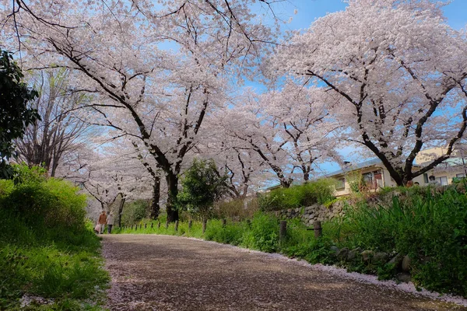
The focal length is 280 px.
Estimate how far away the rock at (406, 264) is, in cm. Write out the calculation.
Edges: (406, 255), (405, 272)
Actual size: about 24.6 cm
Size in pixels = sqrt((406 - 405)^2 + (272 - 255)^2) = 17 px
Depth = focal length * actual size / size in pixels = 280 * 24.6 / 17 = 405.2 cm
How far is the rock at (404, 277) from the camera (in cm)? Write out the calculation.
Edges: (396, 277), (411, 279)
Actual size: about 21.1 cm
Size in pixels = sqrt((411 - 396)^2 + (279 - 277)^2) = 15 px
Depth = focal length * actual size / size in pixels = 280 * 21.1 / 15 = 393.9 cm
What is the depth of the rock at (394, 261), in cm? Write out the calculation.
Edges: (385, 264), (401, 264)
Actual size: about 23.7 cm
Size in pixels = 401 - 385 = 16 px
Depth = focal length * actual size / size in pixels = 280 * 23.7 / 16 = 414.8 cm
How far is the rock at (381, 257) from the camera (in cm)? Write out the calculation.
Edges: (371, 258), (388, 258)
Actual size: about 25.9 cm
Size in pixels = 388 - 371 = 17 px
Depth = focal length * actual size / size in pixels = 280 * 25.9 / 17 = 426.6 cm
